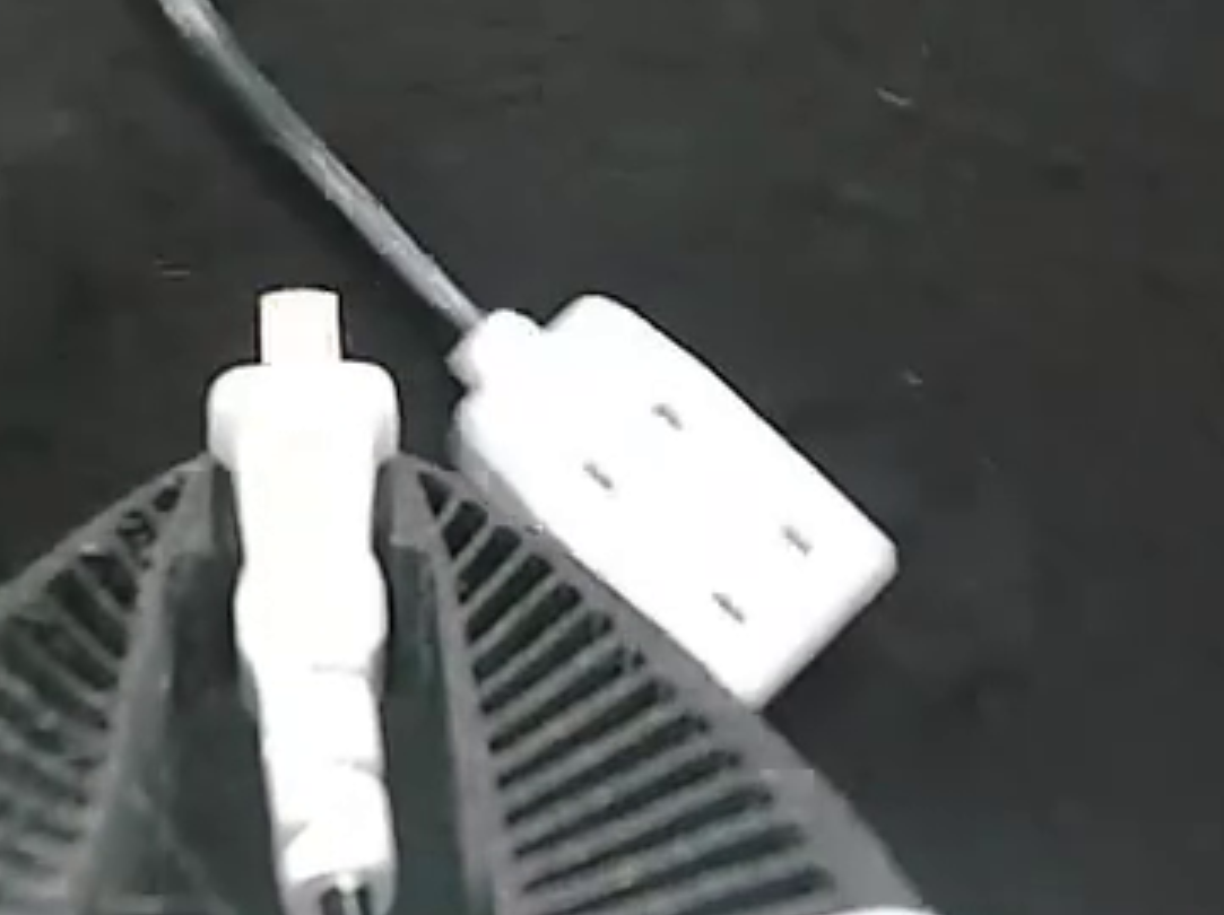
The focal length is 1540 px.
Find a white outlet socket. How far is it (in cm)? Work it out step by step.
Location: (679, 479)
Endpoints: (475, 329), (838, 628)
Size in pixels = √((838 - 475)² + (628 - 329)²) = 470 px
True size ≈ 5.7 cm
Depth = focal length × true size / size in pixels = 1540 × 5.7 / 470 = 18.7 cm
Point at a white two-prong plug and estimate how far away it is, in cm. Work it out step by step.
Location: (303, 550)
Endpoints: (235, 613), (388, 613)
Size in pixels = 388 - 235 = 153 px
True size ≈ 1.2 cm
Depth = focal length × true size / size in pixels = 1540 × 1.2 / 153 = 12.1 cm
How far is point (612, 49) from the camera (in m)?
0.231
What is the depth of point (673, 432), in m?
0.186
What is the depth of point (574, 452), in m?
0.185
